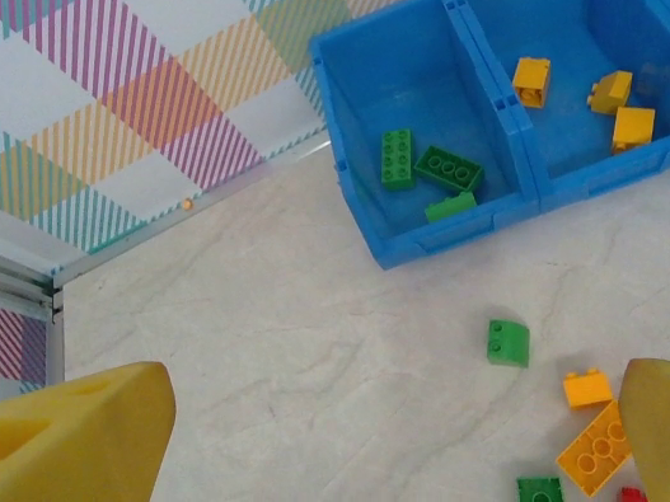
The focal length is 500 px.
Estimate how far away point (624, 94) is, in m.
0.474
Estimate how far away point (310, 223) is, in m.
0.548
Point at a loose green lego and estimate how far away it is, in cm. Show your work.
Location: (509, 342)
Edge pixels: (508, 319), (508, 365)
Size in the image = 365 − 319 = 46 px
Physical size ≈ 3.6 cm
Distance = focal length × physical size ÷ size in the image = 500 × 3.6 ÷ 46 = 39.1 cm
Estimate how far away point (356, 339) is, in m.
0.470
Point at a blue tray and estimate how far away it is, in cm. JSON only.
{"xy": [374, 237], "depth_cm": 43.0}
